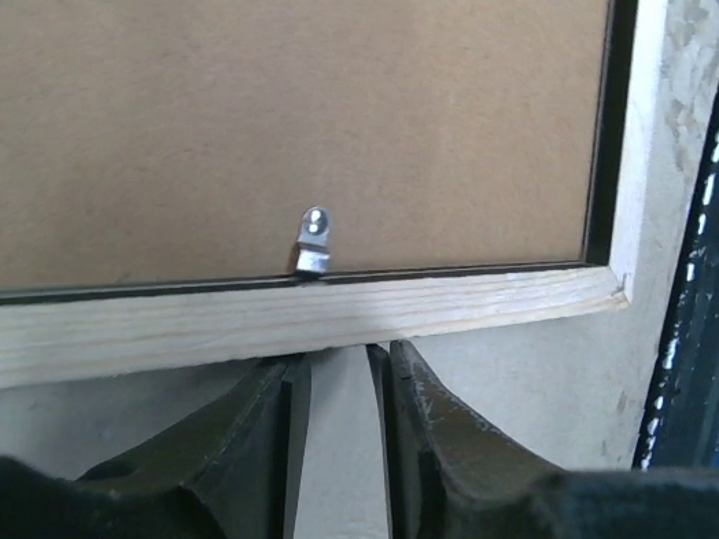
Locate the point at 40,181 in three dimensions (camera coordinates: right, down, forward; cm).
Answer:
(-6.0, -1.7, 11.2)

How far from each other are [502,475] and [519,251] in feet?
0.397

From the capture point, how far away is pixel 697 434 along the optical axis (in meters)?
0.267

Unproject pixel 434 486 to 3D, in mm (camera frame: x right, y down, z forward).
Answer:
(8, 24, 66)

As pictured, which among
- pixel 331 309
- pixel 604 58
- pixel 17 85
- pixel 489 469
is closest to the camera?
pixel 489 469

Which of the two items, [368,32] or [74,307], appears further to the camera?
[368,32]

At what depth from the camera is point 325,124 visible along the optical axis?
0.141 m

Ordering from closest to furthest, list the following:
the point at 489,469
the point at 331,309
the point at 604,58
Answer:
1. the point at 489,469
2. the point at 331,309
3. the point at 604,58

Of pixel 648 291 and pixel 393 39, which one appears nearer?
pixel 393 39

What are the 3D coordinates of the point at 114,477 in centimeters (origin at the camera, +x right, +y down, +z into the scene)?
(-2.8, 2.4, 6.9)

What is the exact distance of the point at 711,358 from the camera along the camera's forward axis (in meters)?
0.263

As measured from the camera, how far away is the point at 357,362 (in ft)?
0.538

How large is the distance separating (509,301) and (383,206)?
4.6 cm

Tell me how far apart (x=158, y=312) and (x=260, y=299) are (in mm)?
21

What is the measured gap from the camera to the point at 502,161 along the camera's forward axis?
0.567 ft

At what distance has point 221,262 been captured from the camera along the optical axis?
5.23 inches

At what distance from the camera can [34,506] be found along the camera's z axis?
3.8cm

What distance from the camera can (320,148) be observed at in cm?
14.1

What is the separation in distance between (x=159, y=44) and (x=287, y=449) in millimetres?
84

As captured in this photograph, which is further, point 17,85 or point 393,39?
point 393,39

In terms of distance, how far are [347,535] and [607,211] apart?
0.132m

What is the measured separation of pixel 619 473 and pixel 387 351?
11.0cm

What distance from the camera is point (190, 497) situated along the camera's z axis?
5.9 cm
